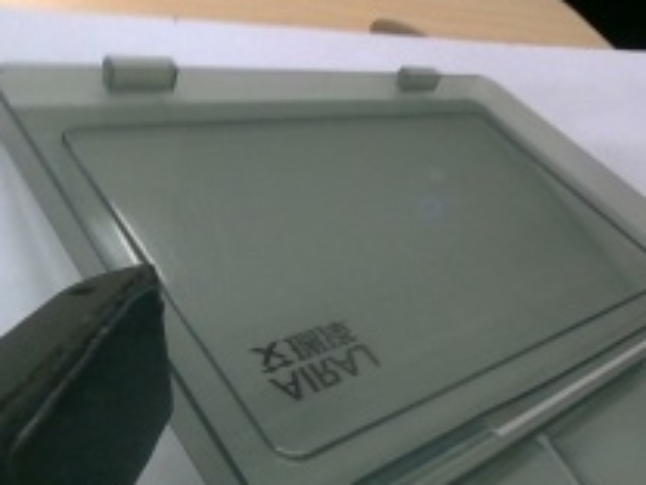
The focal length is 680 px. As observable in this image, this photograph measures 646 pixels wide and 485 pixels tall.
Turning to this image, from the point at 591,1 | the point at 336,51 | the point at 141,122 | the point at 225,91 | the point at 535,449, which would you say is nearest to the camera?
the point at 535,449

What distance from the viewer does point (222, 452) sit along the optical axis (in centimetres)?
11.2

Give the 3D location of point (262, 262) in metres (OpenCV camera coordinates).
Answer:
(-0.015, 0.005, 0.177)

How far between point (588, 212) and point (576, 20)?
33.0cm

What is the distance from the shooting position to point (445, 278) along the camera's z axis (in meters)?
0.203

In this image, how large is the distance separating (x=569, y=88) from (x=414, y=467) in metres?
0.298

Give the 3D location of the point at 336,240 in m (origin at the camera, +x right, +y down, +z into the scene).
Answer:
(0.005, 0.000, 0.194)

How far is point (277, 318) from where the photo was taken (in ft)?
0.539

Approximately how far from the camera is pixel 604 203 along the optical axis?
0.255 meters

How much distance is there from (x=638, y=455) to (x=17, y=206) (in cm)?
15.8

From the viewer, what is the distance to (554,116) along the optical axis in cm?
32.5

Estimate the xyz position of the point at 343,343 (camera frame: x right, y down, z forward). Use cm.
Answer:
(0.5, 2.3, 15.5)

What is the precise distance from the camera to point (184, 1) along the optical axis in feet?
0.966

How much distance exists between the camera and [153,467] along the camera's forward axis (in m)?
0.132

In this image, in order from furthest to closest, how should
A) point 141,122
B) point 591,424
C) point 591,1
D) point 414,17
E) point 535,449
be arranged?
point 591,1
point 414,17
point 141,122
point 591,424
point 535,449

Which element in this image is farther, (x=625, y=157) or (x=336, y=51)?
(x=625, y=157)

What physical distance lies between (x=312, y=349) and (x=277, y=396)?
1.7 cm

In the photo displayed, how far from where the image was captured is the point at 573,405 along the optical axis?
0.129 meters

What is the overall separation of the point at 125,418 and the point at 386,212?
0.141 meters

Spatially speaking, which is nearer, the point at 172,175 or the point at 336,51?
the point at 172,175

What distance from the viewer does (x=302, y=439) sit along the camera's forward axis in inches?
5.04

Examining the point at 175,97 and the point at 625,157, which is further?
the point at 625,157

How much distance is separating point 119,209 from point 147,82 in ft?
0.161
